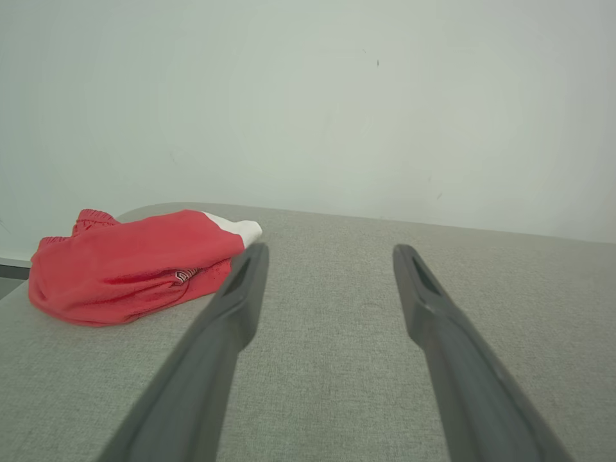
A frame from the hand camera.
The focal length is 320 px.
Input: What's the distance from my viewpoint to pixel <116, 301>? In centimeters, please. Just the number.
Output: 26.6
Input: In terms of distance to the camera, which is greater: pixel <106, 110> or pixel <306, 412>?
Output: pixel <106, 110>
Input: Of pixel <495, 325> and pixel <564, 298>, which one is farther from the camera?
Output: pixel <564, 298>
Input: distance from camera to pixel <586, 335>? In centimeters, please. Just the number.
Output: 28.3
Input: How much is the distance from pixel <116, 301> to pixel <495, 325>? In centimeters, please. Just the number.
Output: 33.9
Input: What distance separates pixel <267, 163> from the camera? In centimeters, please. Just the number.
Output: 64.8
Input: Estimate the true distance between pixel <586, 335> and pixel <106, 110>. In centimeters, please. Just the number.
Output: 82.6
